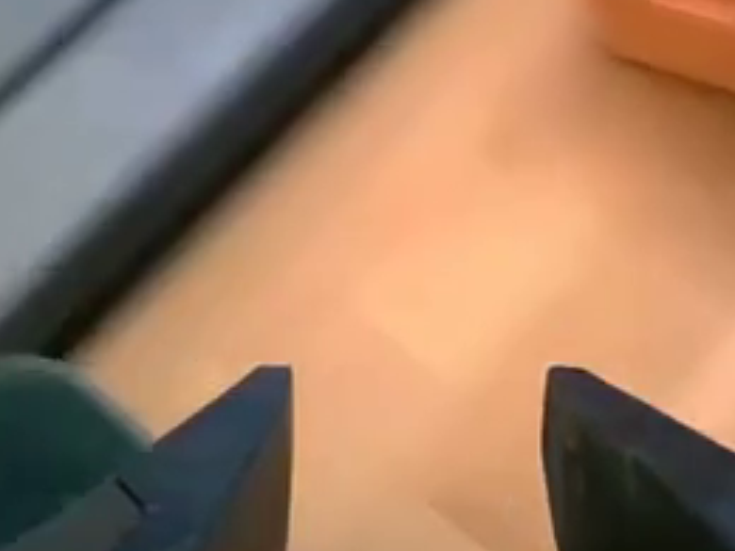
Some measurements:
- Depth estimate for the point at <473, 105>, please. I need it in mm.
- About 269mm.
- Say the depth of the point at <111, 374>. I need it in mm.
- It's 246mm away.
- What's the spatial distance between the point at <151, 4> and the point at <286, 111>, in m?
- It's about 1.421m.
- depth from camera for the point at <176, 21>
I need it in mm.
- Roughly 1553mm.
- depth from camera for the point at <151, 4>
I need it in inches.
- Depth: 62.5in.
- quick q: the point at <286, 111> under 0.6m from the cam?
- yep
